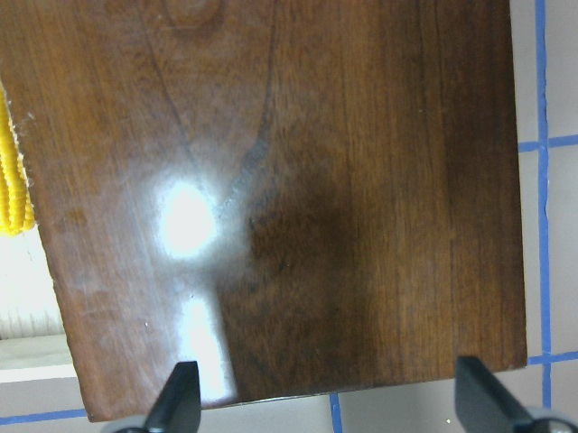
1. I'd like the distance from the camera to the point at 406,260. Reply in plain English.
Roughly 23 cm from the viewpoint.
2. Hey, which is nearer the camera, the point at 125,46 or the point at 476,414? Reply in plain English.
The point at 476,414 is in front.
3. Tell me how much more distant the point at 278,390 is than the point at 286,76. Reply in plain English.
I'd say 3 cm.
4. Say the depth of the point at 156,419. Reply in plain English.
Approximately 11 cm.
5. Is the point at 214,288 nearer than 9.6 cm to the camera or not?
no
